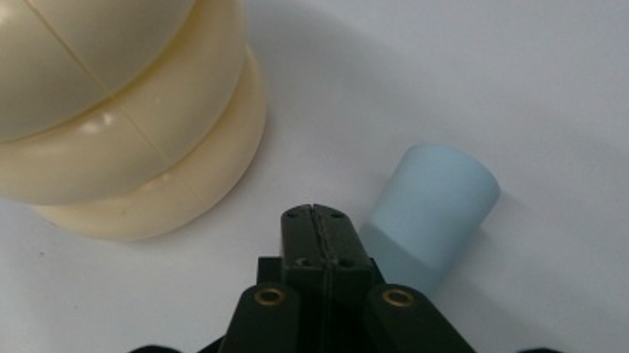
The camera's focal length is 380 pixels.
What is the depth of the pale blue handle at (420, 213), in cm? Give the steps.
Actual size ≈ 2.8 cm
Edges: (384, 192), (468, 241)
Size in pixels = √((468 − 384)² + (241 − 192)²) = 97 px
Depth = focal length × actual size / size in pixels = 380 × 2.8 / 97 = 11.0 cm
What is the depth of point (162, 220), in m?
0.128
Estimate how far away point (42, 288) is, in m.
0.148
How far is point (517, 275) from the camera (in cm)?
11.8
